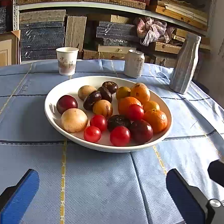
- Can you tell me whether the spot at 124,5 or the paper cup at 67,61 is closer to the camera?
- The paper cup at 67,61.
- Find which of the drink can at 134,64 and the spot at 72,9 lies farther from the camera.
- The spot at 72,9.
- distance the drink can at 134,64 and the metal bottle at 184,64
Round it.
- 17cm.
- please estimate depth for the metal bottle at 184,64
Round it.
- 45cm.
